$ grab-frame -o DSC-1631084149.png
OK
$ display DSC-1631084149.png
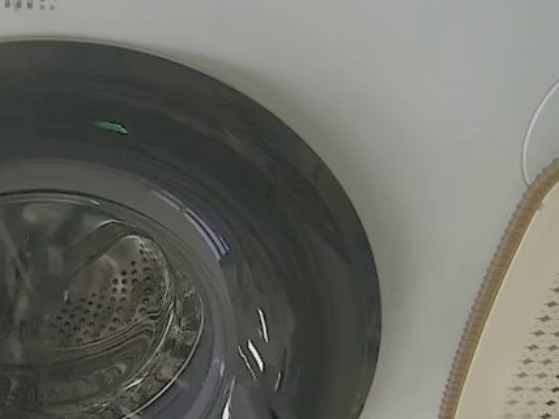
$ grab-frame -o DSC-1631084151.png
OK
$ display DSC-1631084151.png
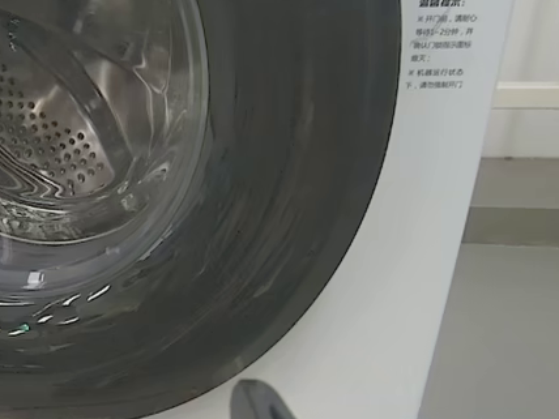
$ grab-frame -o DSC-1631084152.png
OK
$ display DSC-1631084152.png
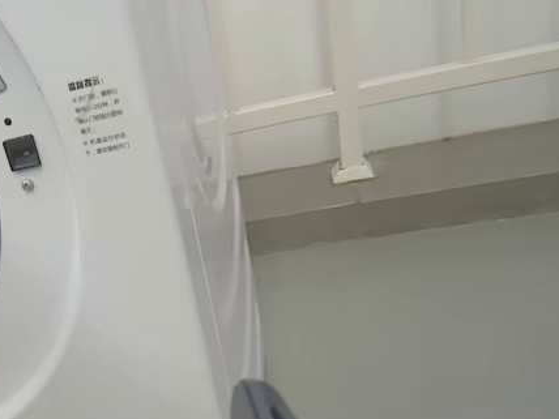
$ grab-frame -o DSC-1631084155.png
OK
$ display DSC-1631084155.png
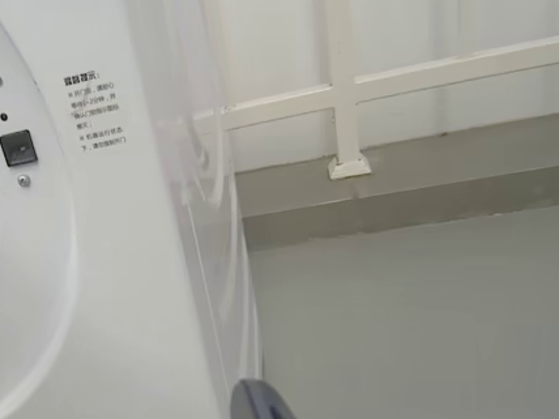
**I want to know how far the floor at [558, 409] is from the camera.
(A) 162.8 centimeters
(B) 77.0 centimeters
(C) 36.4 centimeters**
B

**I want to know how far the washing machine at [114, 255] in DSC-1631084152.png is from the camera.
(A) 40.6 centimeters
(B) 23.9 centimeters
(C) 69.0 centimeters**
A

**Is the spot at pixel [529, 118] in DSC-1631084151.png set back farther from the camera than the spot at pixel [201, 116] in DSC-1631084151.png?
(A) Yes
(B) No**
A

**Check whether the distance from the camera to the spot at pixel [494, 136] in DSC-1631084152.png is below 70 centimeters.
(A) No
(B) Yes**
A

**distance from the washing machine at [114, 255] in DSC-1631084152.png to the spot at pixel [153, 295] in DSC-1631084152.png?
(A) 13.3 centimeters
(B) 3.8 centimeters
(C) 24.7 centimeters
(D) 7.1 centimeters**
B

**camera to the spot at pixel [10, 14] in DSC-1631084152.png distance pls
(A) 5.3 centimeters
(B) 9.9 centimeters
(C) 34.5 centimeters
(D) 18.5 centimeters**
C

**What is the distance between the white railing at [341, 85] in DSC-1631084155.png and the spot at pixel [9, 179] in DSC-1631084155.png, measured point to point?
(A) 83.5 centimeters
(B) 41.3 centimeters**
A

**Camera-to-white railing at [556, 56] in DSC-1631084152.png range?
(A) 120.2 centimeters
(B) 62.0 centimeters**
A

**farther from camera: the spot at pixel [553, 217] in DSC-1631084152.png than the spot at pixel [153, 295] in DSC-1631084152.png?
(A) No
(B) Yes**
B

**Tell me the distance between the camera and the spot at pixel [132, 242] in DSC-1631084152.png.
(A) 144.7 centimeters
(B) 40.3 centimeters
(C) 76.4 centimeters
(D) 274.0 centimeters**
B

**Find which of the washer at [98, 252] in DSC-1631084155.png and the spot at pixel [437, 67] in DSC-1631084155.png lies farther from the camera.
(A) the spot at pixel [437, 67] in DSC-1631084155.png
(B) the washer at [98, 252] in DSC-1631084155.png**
A

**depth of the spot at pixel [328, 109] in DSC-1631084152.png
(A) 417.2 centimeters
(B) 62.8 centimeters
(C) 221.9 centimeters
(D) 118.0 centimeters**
D

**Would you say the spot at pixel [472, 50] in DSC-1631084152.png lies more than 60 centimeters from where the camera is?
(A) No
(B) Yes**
B

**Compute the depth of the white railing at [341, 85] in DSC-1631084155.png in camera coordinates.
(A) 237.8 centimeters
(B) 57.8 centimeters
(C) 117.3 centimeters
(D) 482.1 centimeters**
C

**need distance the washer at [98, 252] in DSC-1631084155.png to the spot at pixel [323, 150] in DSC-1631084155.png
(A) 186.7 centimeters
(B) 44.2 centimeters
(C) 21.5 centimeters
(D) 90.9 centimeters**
D

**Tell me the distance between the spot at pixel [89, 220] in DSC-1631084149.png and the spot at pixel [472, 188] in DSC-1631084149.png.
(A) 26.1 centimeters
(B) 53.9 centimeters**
A

